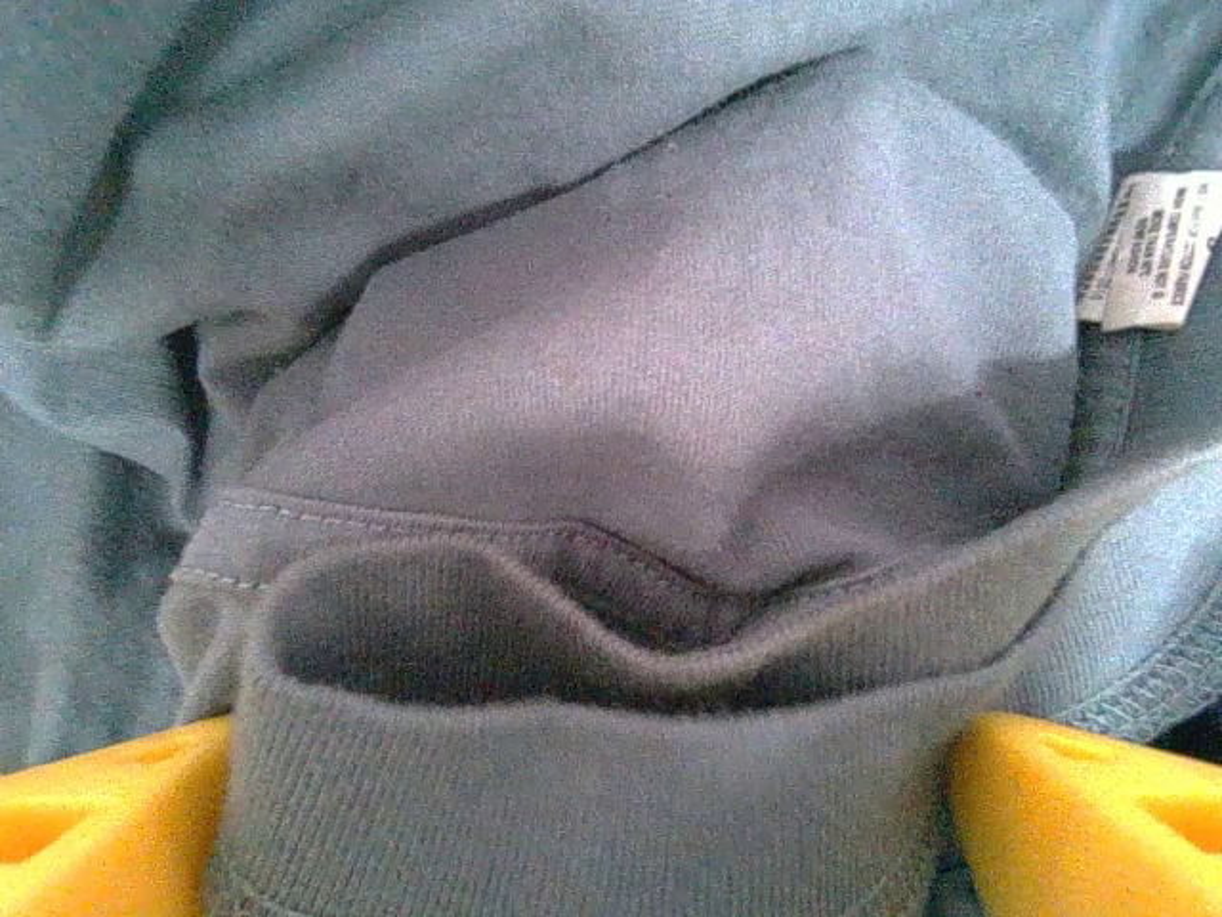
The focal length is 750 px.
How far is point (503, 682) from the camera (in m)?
0.085
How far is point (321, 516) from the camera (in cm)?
9.2
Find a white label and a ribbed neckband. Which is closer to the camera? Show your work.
White label: pixel (1156, 247), depth ≈ 11.2 cm
Ribbed neckband: pixel (575, 784), depth ≈ 7.0 cm
Comparison: 7.0 < 11.2
Closer to the camera: ribbed neckband
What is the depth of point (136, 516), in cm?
15.3
